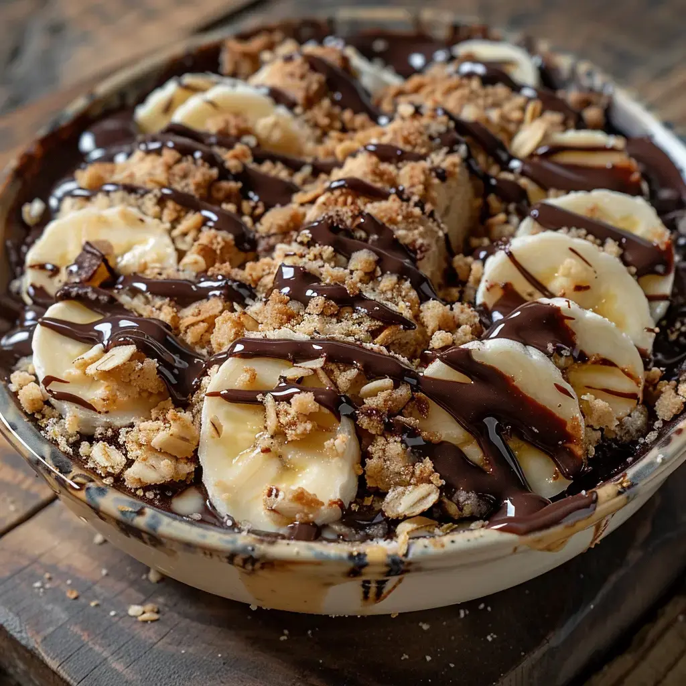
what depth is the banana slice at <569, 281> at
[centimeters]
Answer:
Approximately 23.3 cm.
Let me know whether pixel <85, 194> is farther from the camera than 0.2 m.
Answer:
Yes
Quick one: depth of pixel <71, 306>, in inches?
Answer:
I'd estimate 9.2 in.
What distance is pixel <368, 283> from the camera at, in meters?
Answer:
Its depth is about 0.231 m.
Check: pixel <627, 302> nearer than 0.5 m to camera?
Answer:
Yes
